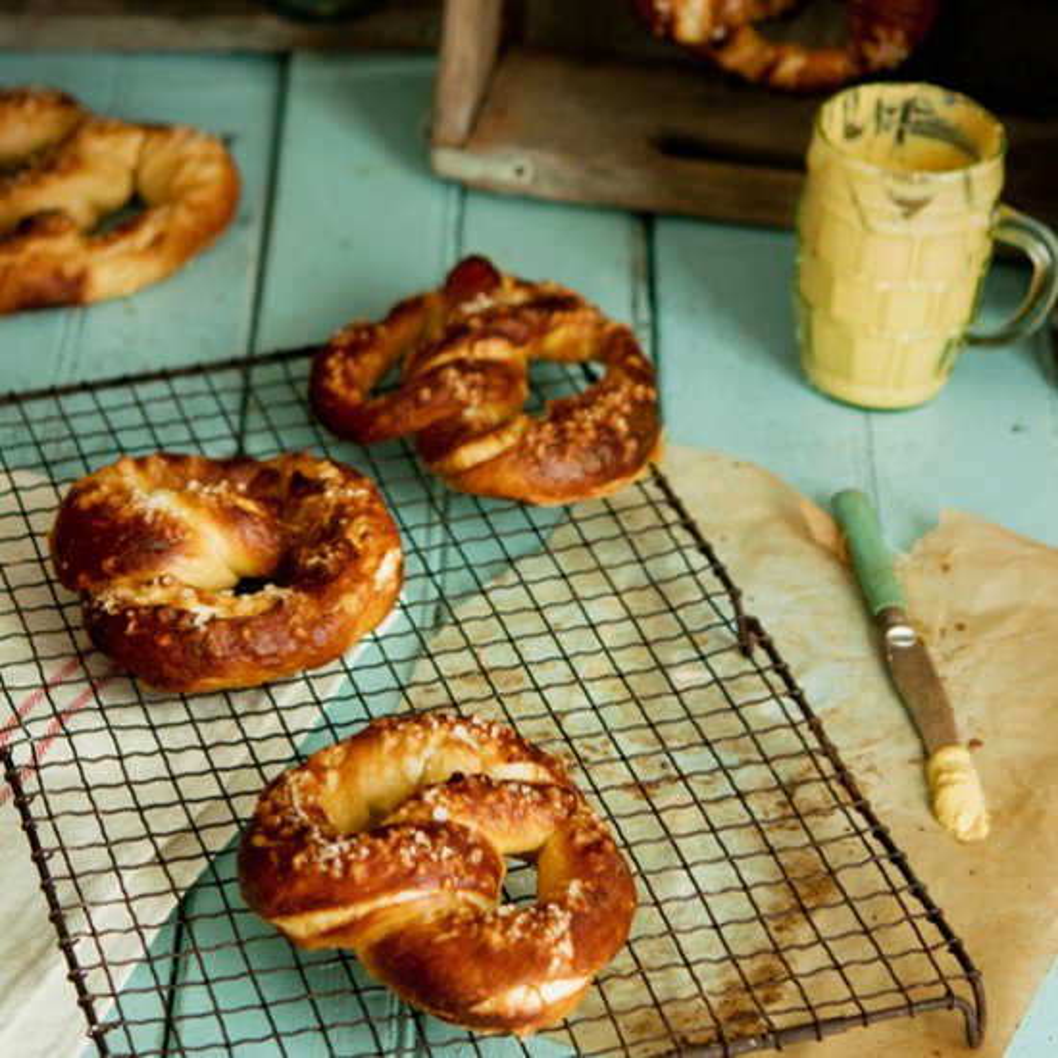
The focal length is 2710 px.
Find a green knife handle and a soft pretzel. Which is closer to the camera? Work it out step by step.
Green knife handle: at (868, 551), depth ≈ 98.5 cm
Soft pretzel: at (443, 868), depth ≈ 80.3 cm
Compare the depths: 80.3 < 98.5
Closer to the camera: soft pretzel
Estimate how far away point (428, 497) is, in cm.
102.3
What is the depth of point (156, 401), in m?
1.05
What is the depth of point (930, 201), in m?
1.00
